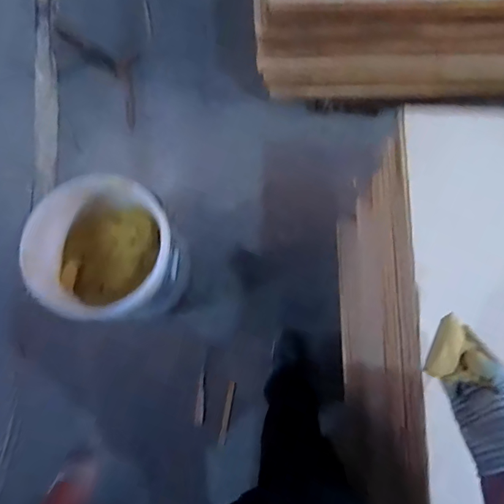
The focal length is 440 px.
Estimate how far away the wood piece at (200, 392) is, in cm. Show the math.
Edge pixels: (203, 364), (200, 427)
Physical span ≈ 22.6 cm
Span in the image = √((203 - 200)² + (427 - 364)²) = 63 px
Depth = focal length × physical span / span in the image = 440 × 22.6 / 63 = 157.8 cm
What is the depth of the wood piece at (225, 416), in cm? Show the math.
Edge pixels: (232, 381), (221, 445)
Physical span ≈ 22.8 cm
Span in the image = √((232 - 221)² + (445 - 381)²) = 65 px
Depth = focal length × physical span / span in the image = 440 × 22.8 / 65 = 154.3 cm
